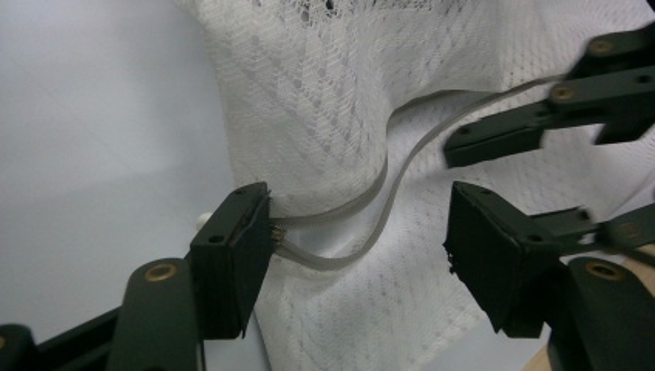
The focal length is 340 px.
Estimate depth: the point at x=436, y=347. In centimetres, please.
approximately 15.0 centimetres

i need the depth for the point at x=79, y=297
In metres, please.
approximately 0.108 metres

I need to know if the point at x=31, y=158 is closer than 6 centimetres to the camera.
no

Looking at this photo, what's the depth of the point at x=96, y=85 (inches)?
approximately 5.1 inches

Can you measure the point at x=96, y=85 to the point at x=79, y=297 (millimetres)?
approximately 79 millimetres

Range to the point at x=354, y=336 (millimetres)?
approximately 139 millimetres

